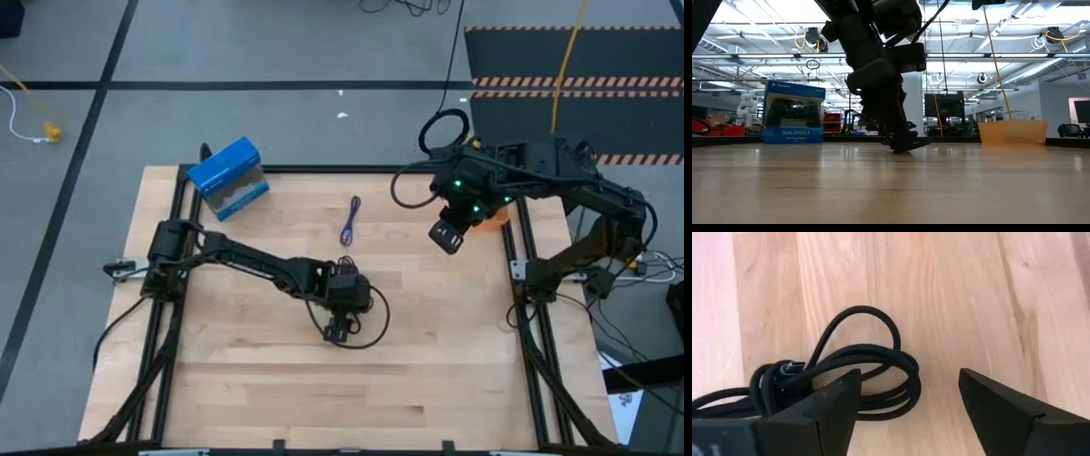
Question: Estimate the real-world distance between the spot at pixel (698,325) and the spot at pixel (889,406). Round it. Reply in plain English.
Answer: My estimate is 15 cm.

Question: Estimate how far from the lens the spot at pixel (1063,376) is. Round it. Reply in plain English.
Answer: Looks like 12 cm.

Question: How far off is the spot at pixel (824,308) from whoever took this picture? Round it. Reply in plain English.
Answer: Roughly 14 cm.

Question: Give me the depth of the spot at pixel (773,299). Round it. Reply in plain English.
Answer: Its depth is about 14 cm.

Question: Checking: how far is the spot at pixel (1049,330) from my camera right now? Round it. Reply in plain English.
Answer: Estimated at 13 cm.

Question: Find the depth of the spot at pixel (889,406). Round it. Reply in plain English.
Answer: Roughly 12 cm from the viewpoint.

